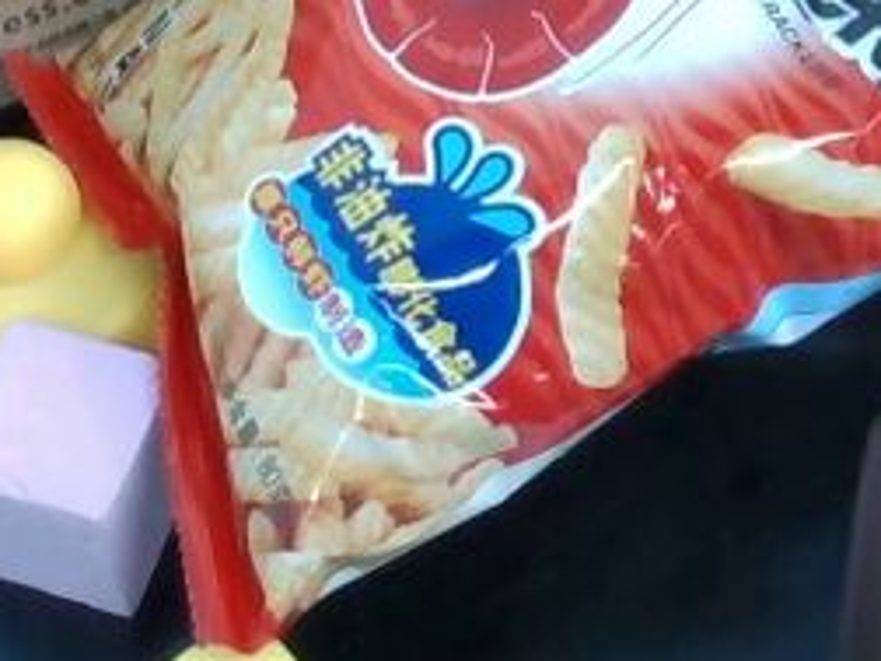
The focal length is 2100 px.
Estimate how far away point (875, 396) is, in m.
0.417
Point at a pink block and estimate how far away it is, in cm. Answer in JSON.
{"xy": [43, 470], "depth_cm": 38.9}
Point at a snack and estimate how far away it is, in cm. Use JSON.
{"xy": [721, 15], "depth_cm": 37.2}
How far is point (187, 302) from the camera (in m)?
0.405
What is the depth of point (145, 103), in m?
0.426
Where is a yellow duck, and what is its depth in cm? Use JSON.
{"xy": [29, 257], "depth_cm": 43.1}
